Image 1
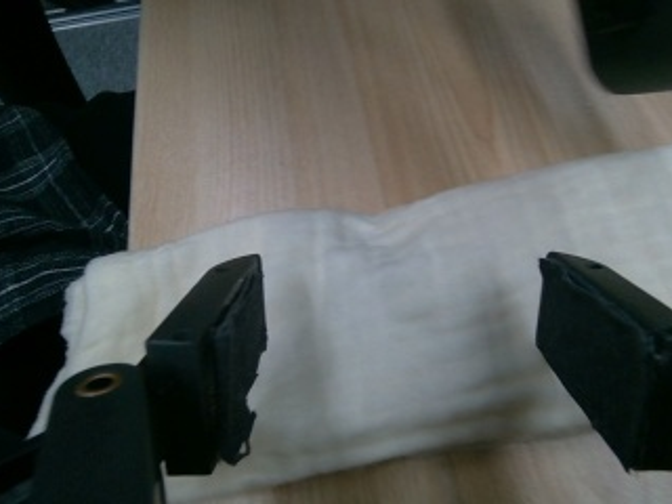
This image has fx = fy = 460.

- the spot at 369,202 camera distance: 14.4 centimeters
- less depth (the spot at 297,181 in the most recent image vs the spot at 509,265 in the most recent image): the spot at 509,265 in the most recent image
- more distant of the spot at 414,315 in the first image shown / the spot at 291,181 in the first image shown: the spot at 291,181 in the first image shown
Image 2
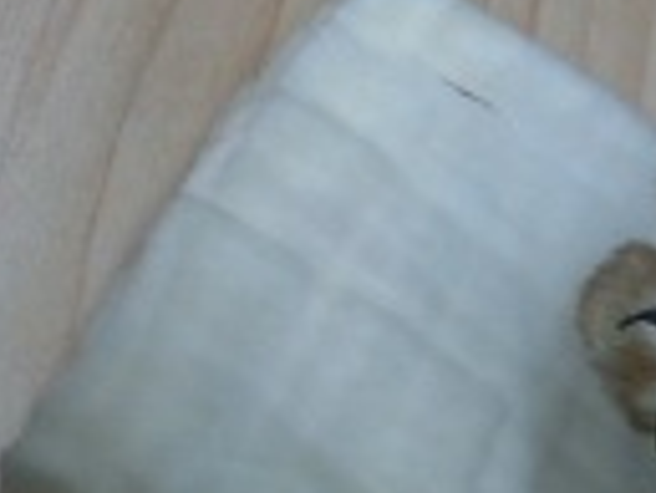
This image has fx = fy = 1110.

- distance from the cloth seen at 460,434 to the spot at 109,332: 4.2 centimeters
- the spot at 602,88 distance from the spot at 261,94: 4.3 centimeters
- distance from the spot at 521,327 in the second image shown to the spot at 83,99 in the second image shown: 6.0 centimeters
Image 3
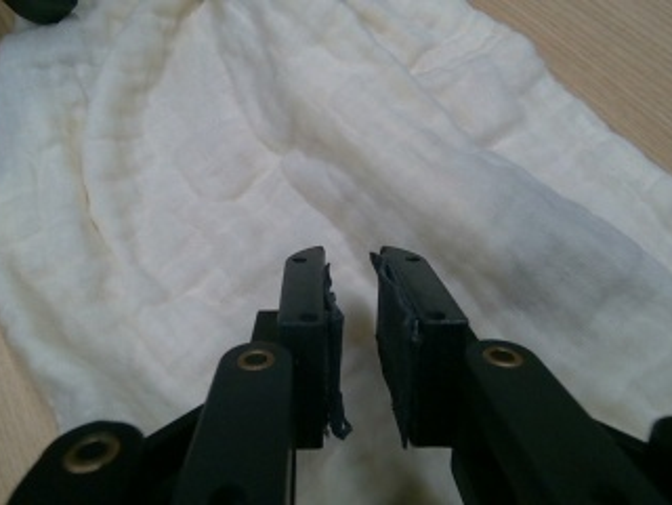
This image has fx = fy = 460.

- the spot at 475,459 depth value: 6.7 centimeters
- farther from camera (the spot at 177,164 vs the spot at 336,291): the spot at 177,164
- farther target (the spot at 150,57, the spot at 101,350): the spot at 150,57
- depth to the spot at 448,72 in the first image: 16.6 centimeters
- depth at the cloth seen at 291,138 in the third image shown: 14.5 centimeters
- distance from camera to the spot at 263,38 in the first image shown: 18.3 centimeters
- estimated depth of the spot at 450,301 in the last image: 7.6 centimeters
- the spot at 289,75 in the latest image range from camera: 15.6 centimeters
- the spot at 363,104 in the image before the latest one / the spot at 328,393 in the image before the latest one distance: 3.8 centimeters
